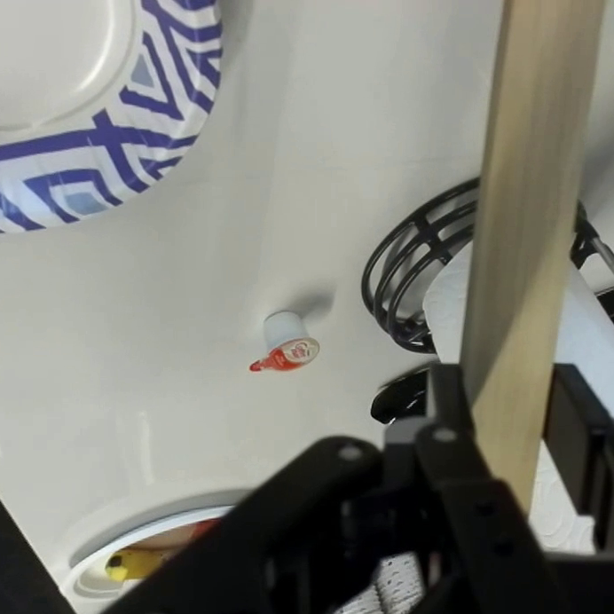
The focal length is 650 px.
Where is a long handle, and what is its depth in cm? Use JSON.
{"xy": [551, 27], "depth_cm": 12.9}
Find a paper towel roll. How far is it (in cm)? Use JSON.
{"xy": [590, 344], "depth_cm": 32.4}
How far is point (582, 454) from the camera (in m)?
0.12
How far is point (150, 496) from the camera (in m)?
0.65
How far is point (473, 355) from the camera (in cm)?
16.1
